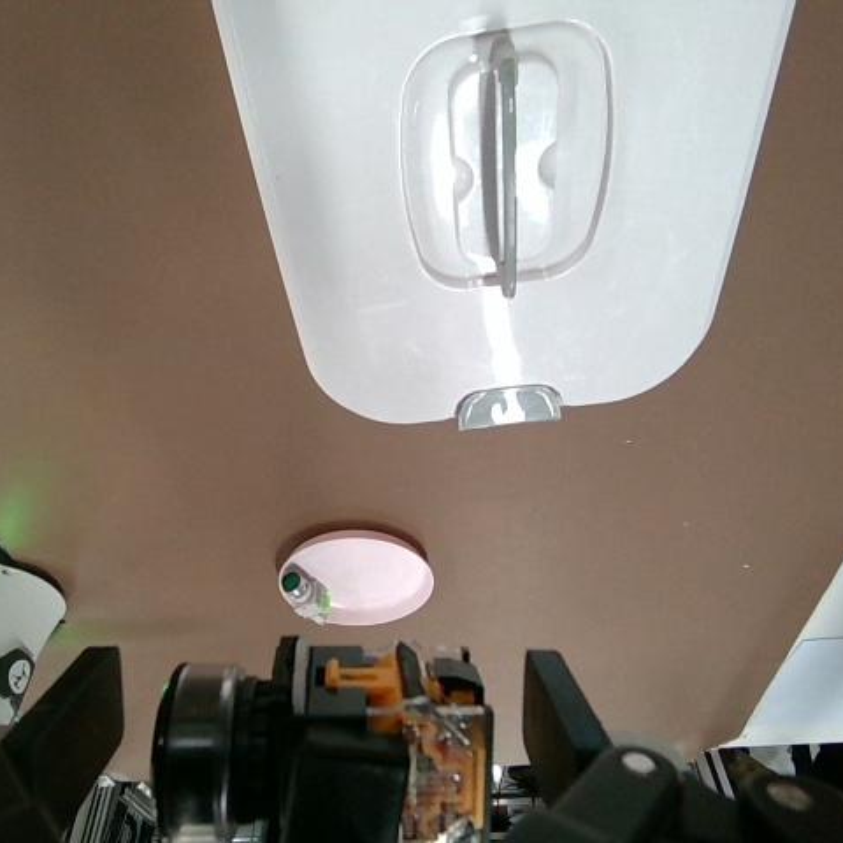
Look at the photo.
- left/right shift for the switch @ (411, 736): right 2 centimeters
